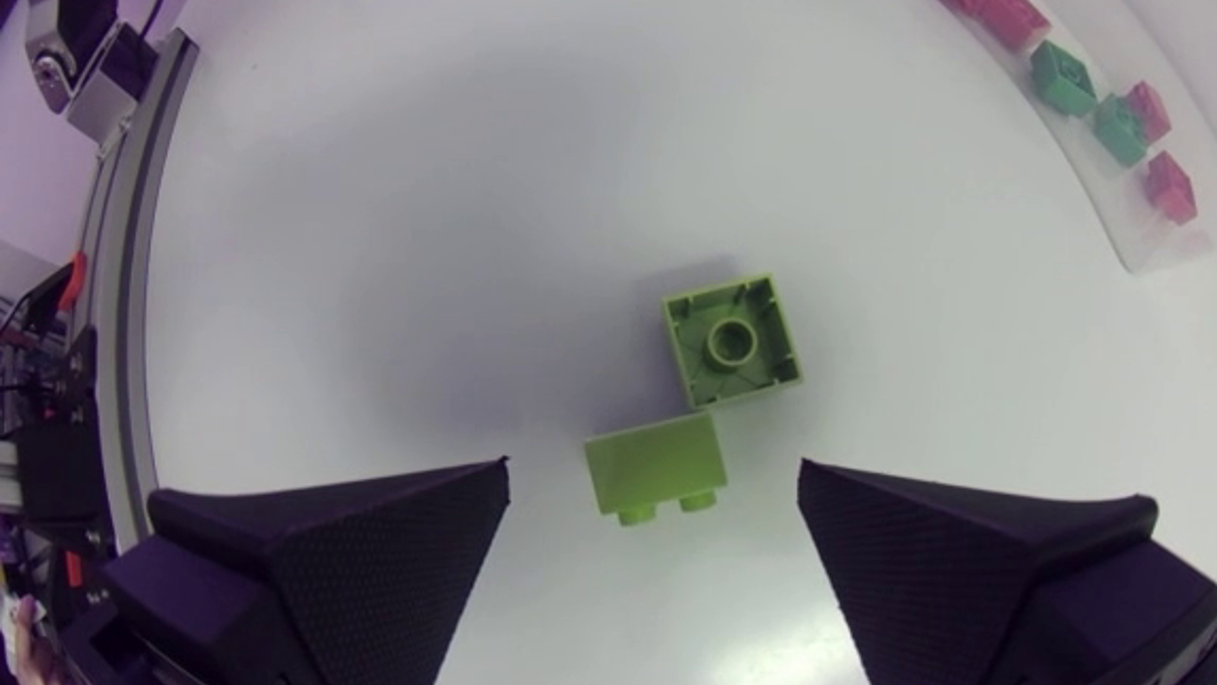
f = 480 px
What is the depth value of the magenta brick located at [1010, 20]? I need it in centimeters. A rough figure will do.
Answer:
15 cm.
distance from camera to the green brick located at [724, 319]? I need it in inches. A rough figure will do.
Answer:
5 in.
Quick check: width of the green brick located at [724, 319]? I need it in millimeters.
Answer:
32 mm.
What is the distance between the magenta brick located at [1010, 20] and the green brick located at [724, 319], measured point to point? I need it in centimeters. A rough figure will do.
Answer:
22 cm.
